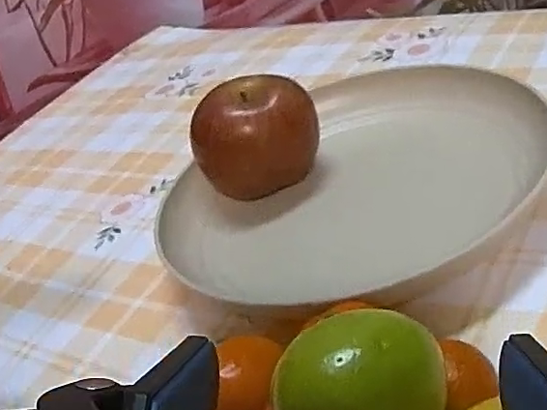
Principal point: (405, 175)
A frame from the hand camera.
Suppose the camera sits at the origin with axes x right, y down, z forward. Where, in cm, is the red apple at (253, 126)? (-5.1, -2.7, 35.0)
